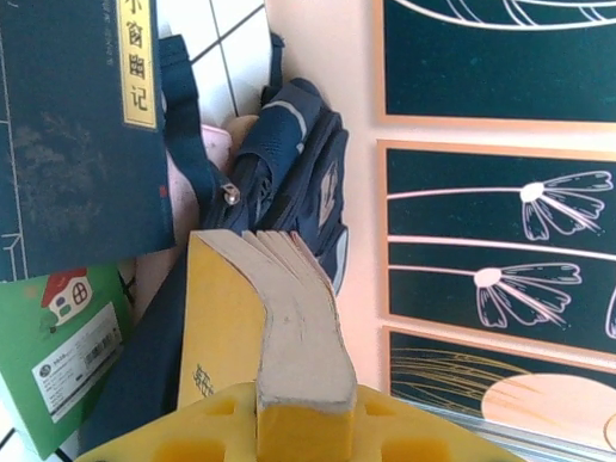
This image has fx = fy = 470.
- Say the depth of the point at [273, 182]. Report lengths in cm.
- Close to 36.9 cm.
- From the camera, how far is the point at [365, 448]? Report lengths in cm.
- Close to 6.8 cm.
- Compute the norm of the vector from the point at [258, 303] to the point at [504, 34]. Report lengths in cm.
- They're about 44.8 cm apart.
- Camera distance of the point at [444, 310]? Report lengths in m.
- I'd estimate 0.722 m.
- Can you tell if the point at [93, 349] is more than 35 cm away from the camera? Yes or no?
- no
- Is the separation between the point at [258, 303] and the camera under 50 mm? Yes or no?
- no
